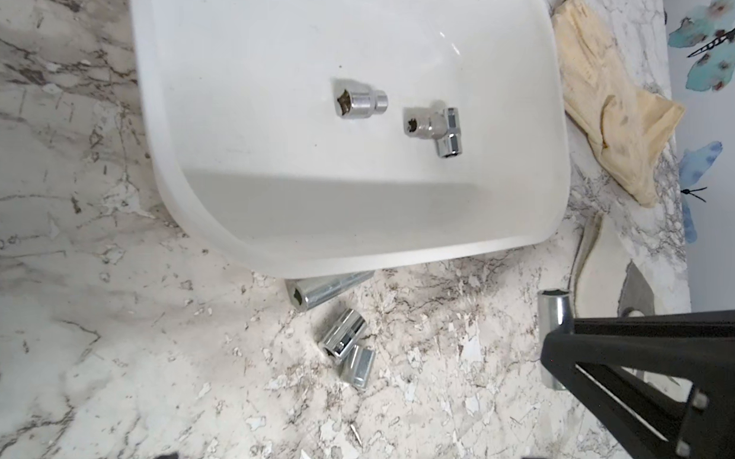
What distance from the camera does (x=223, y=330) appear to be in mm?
185

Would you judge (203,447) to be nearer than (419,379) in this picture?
Yes

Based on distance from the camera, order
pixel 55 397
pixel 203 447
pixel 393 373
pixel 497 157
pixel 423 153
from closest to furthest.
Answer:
pixel 55 397 < pixel 203 447 < pixel 393 373 < pixel 423 153 < pixel 497 157

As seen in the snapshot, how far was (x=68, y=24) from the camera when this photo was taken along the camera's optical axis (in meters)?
0.16

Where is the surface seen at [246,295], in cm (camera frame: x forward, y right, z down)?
(19.4, -6.0, 3.1)

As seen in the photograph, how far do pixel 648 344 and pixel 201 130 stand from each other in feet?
0.69

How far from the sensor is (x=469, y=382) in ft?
0.94

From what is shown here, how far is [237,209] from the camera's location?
194 millimetres

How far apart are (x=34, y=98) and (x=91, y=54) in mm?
28

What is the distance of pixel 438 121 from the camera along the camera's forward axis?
0.27 metres

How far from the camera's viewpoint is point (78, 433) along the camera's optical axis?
0.481ft

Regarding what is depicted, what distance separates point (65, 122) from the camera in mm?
156

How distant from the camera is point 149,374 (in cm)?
16.4

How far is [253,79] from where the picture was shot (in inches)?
8.10

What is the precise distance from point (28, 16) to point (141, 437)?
0.16 metres

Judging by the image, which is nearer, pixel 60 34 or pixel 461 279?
pixel 60 34

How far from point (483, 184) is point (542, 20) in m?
0.10

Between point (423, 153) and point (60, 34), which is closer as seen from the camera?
point (60, 34)

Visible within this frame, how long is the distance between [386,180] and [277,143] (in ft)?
0.25

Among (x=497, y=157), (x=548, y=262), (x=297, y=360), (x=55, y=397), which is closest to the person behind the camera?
(x=55, y=397)

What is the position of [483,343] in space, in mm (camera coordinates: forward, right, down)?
(300, 86, 81)

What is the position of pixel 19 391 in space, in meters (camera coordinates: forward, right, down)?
(0.138, -0.128, 0.056)

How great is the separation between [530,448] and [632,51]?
1.578ft
